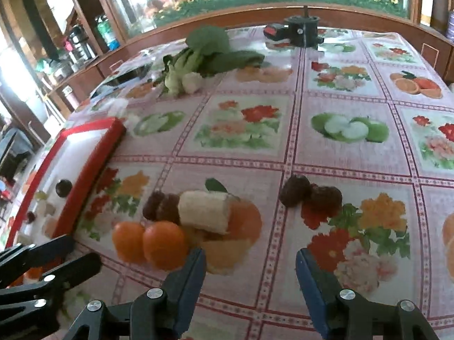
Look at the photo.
**Which is longer when measured in real life, the small dark round fruit at 297,189 or the white chunk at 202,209?**
the white chunk

**Given that the white chunk won't move, must the small dark round fruit at 297,189 go left or right to reach it?**
left

